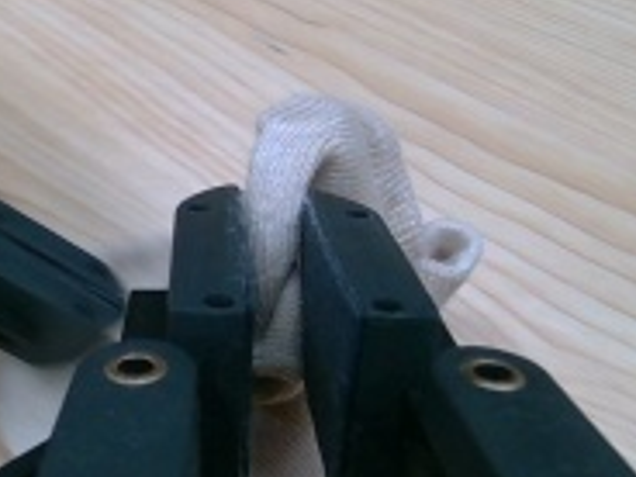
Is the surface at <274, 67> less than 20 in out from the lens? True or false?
true
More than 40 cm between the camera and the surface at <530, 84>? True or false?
false
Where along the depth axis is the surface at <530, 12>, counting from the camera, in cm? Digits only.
27.9
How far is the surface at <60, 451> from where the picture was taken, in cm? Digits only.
5.8
